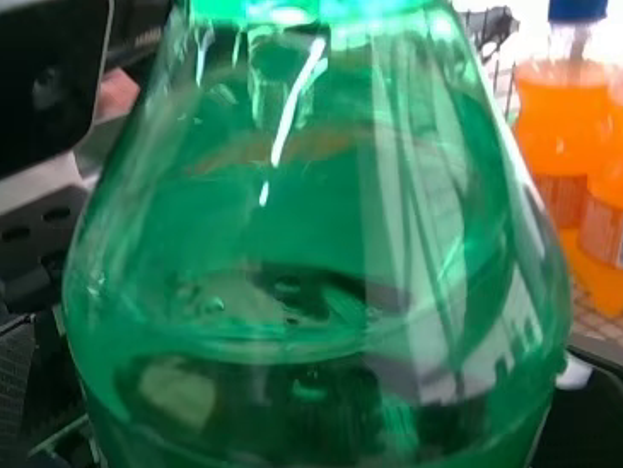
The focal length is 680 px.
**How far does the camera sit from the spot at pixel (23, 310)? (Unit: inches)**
5 in

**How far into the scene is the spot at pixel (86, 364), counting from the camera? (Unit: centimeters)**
7 cm

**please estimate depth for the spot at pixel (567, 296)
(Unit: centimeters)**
8 cm

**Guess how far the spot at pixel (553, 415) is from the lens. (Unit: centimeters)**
8 cm

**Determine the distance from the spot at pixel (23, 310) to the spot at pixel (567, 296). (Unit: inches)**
4 in

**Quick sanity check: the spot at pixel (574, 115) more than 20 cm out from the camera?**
yes

